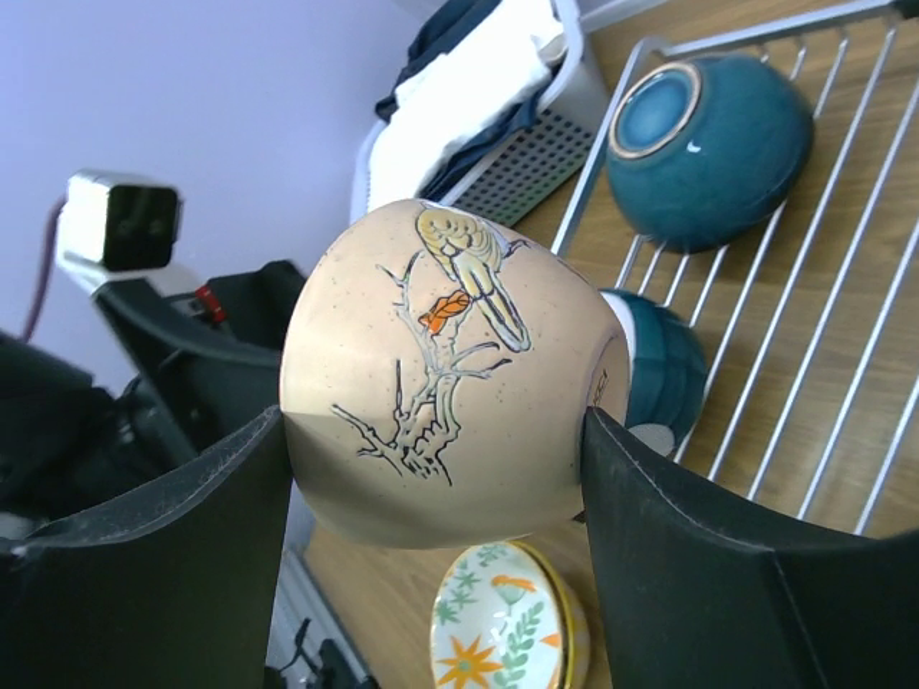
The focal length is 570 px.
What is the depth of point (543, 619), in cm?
38.6
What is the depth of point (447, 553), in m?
0.52
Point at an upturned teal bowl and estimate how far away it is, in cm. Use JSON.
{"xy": [704, 144], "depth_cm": 30.1}
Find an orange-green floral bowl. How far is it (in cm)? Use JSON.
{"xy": [503, 625], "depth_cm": 41.0}
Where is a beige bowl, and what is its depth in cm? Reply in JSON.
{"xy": [431, 366], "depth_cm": 12.7}
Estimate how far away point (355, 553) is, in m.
0.65
